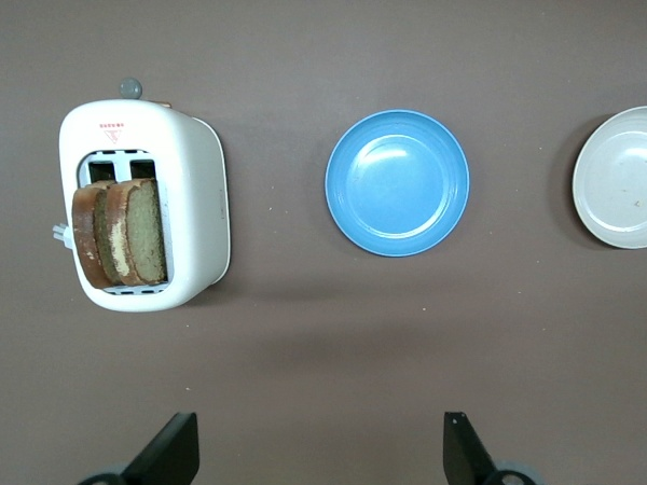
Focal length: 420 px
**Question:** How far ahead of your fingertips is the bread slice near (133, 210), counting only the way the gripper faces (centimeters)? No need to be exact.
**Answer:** Around 23 centimeters.

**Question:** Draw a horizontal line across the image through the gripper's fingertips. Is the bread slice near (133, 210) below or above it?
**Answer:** Above.

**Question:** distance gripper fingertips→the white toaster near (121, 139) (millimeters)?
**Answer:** Around 381 millimeters.

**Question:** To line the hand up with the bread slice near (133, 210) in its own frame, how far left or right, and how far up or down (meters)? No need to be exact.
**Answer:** Left 0.19 meters and up 0.09 meters.

